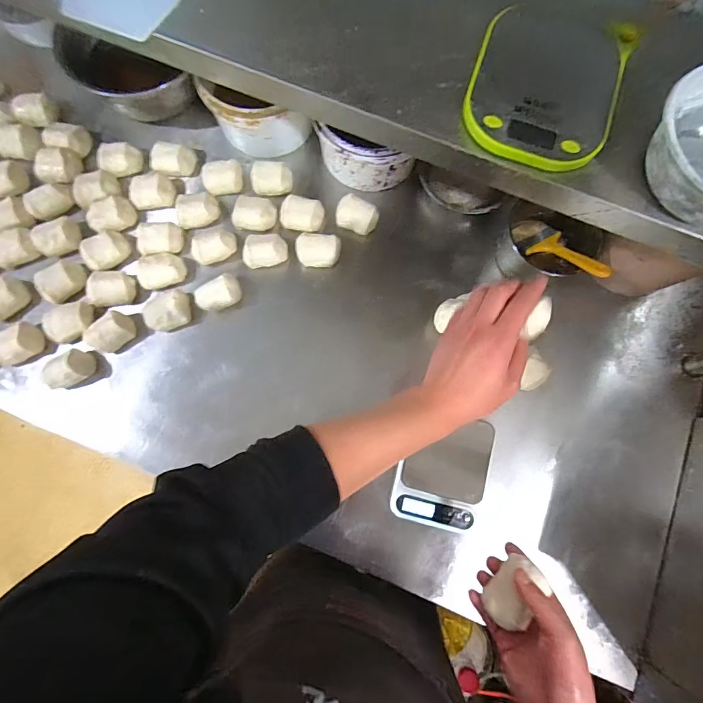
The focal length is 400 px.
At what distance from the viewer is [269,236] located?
680mm

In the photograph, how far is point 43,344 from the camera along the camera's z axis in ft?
2.23

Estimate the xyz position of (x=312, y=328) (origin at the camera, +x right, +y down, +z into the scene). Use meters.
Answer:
(-0.068, -0.041, 0.698)

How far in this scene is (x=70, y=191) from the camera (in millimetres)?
731

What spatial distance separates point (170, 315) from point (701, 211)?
2.309 ft

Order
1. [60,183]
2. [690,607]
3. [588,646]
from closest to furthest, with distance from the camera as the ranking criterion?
[690,607]
[588,646]
[60,183]

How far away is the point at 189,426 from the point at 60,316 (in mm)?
292

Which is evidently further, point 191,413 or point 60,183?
point 60,183

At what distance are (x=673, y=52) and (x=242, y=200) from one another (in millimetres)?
635

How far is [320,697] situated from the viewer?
277 millimetres

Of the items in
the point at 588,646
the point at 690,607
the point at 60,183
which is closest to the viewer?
the point at 690,607

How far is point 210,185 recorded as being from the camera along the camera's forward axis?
0.72m

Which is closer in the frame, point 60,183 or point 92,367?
point 92,367

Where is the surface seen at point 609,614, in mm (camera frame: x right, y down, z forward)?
(387, 395, 598)

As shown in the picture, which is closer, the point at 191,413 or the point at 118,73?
the point at 191,413

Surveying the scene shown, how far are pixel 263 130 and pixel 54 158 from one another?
39.8 cm

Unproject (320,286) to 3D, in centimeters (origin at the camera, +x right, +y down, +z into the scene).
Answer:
(-5.5, -11.5, 70.6)

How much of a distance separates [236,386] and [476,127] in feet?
1.67

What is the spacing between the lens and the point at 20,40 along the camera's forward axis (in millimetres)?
773

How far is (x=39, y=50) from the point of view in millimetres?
810

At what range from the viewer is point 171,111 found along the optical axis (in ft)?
2.46

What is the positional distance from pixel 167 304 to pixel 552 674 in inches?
27.14

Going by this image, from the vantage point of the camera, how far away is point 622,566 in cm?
62.1
